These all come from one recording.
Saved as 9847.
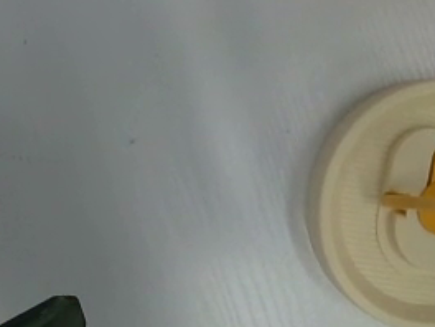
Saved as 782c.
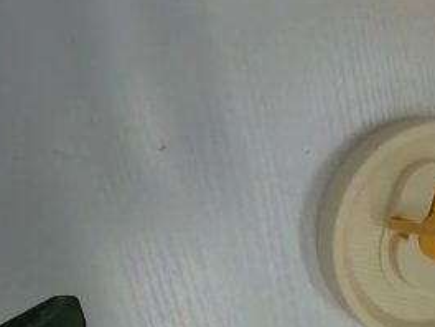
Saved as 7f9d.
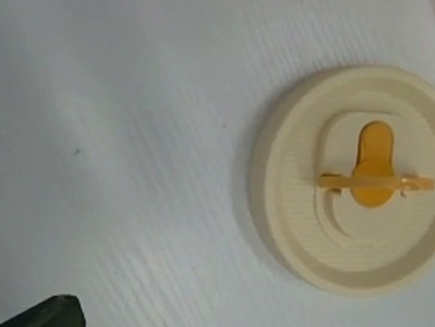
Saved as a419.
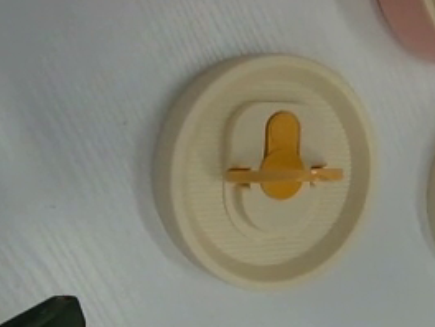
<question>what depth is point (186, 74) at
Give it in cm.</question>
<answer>30.4</answer>
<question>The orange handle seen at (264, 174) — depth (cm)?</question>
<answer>29.6</answer>
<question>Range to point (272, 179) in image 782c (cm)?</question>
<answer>30.7</answer>
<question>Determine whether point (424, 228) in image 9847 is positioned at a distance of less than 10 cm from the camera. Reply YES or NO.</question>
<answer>NO</answer>
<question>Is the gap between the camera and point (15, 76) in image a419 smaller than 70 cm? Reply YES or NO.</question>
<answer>YES</answer>
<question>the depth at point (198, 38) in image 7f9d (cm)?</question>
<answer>30.3</answer>
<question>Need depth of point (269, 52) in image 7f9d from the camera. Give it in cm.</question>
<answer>31.2</answer>
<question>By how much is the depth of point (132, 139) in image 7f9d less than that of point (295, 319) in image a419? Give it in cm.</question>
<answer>4.5</answer>
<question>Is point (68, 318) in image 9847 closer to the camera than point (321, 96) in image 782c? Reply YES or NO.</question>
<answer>YES</answer>
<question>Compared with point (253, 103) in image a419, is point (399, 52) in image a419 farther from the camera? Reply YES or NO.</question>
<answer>YES</answer>
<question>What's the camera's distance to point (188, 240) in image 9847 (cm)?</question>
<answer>28.9</answer>
